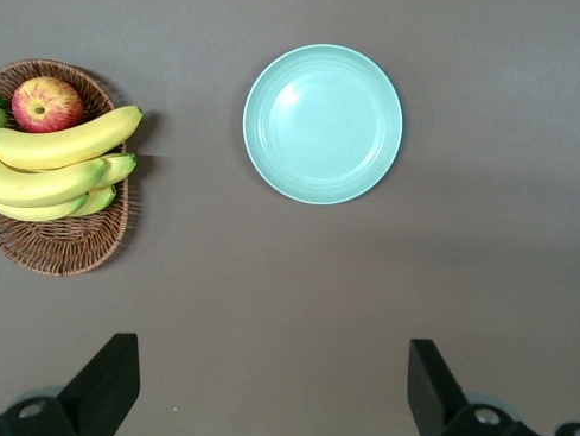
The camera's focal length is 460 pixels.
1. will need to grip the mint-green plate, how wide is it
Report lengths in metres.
about 0.200 m
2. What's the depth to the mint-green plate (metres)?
about 0.592 m
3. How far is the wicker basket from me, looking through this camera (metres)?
about 0.629 m
